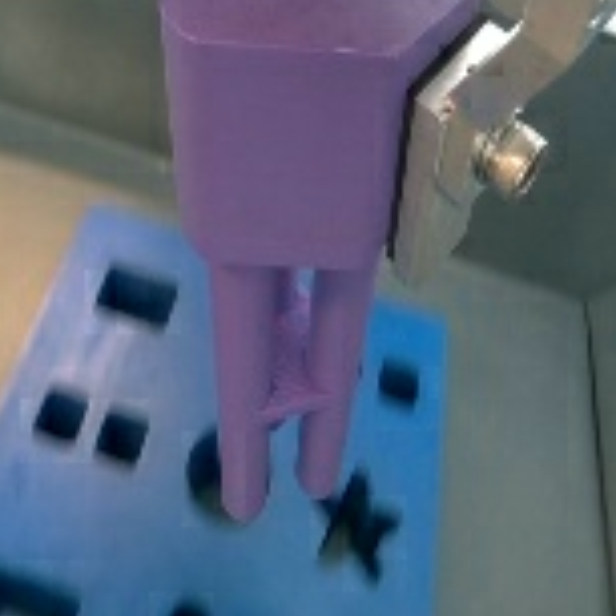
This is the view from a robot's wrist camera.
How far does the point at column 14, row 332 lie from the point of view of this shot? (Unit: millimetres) 396 mm
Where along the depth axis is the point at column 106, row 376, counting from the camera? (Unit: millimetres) 334 mm
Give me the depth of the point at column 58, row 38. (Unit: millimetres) 459 mm
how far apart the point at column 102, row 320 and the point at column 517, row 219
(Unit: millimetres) 295 mm
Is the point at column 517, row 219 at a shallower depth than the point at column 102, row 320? no
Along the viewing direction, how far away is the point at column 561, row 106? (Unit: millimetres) 418 mm
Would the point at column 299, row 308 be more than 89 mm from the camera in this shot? yes
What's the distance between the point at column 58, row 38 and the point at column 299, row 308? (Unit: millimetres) 361 mm
